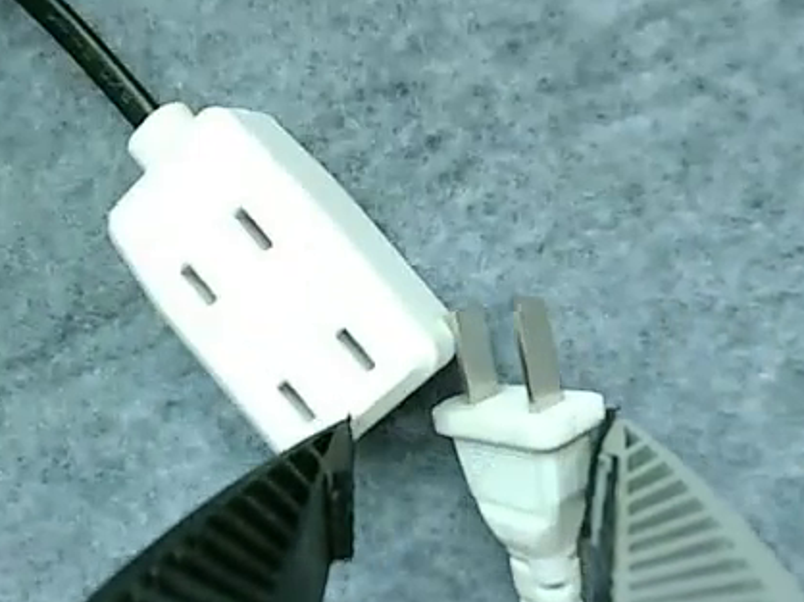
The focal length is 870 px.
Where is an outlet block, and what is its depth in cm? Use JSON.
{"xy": [279, 283], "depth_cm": 12.5}
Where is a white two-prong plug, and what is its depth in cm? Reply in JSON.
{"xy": [522, 447], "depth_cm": 11.7}
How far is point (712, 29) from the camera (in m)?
0.12
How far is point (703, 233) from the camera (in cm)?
12.5
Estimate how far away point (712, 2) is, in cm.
11.8
